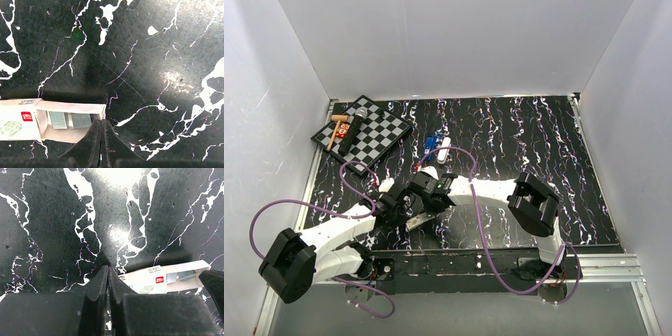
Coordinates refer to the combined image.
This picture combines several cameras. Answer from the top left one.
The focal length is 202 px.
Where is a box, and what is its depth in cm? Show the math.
Pixel: (8, 119)
Opposite edges: (37, 140), (38, 98)
Apparent size = sqrt((38 - 37)^2 + (140 - 98)^2) = 42 px
True size ≈ 3.3 cm
Depth = focal length * true size / apparent size = 202 * 3.3 / 42 = 15.9 cm
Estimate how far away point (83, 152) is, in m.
0.087
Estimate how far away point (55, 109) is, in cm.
14.8
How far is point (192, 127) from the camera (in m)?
0.162
